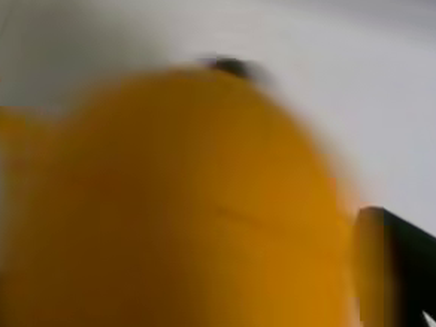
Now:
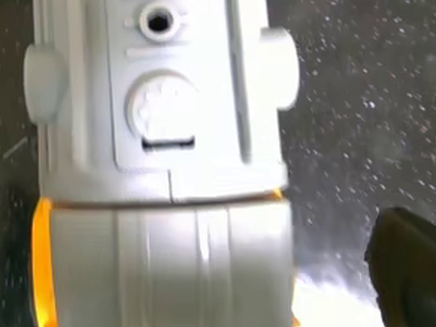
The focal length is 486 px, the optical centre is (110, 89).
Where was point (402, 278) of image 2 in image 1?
on the gripper
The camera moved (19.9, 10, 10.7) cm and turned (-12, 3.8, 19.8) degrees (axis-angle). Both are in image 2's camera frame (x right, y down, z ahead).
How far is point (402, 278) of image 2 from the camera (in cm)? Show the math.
In image 1: it moves with the camera, so can't triangulate
Estimated depth ≈ 8.6 cm
